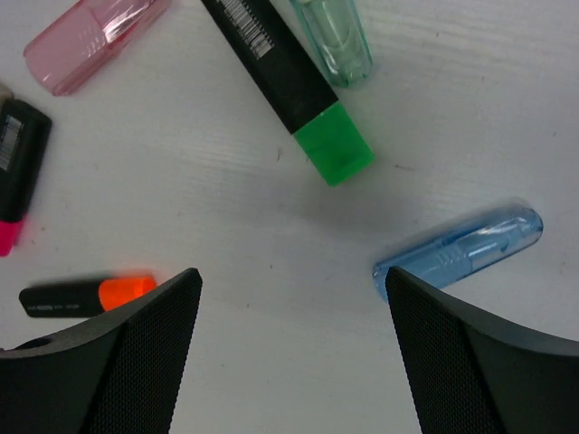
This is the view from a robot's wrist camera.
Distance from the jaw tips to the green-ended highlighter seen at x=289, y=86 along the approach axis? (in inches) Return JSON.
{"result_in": 2.5}
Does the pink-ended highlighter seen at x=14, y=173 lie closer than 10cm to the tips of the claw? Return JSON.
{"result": false}
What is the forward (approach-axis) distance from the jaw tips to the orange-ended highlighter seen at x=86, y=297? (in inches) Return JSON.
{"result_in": 1.1}
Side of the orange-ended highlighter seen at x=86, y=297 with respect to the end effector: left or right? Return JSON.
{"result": "left"}
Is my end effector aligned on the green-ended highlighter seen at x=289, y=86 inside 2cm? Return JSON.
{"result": false}
